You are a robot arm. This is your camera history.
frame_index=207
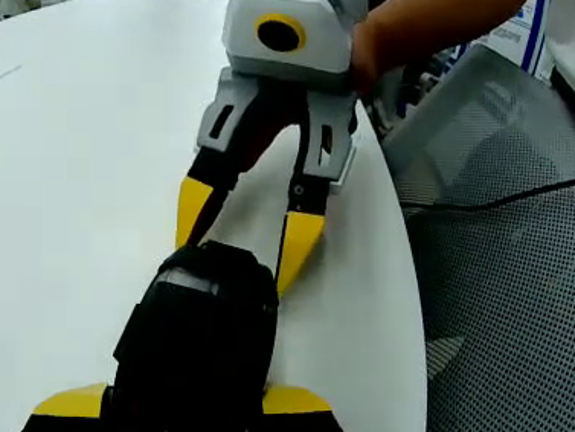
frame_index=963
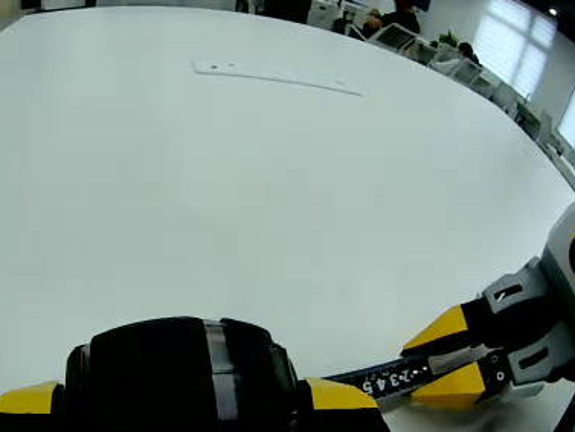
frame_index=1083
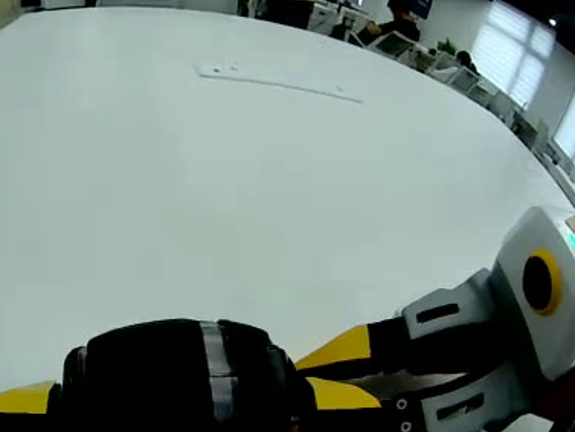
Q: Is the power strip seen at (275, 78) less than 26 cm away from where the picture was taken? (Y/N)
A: N
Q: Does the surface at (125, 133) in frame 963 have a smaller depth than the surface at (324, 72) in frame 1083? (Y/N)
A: Y
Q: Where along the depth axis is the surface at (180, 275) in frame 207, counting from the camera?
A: Roughly 9.2 cm
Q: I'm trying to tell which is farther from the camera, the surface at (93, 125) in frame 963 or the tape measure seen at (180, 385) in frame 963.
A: The surface at (93, 125) in frame 963
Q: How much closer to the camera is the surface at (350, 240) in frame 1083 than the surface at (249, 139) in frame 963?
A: 4.5 cm
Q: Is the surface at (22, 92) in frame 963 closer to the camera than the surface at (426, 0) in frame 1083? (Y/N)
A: Y
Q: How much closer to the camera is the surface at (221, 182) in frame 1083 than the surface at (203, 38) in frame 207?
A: 30.1 cm
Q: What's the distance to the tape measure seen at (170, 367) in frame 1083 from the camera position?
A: Roughly 7.4 cm
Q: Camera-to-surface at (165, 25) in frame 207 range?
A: Roughly 61.6 cm
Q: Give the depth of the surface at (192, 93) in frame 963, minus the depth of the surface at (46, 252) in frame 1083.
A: 18.0 cm
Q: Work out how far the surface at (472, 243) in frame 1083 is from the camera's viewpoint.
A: Roughly 32.7 cm
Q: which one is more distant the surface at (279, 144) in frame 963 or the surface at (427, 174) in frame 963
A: The surface at (427, 174) in frame 963
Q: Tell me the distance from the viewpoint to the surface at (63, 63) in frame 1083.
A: Roughly 34.1 cm
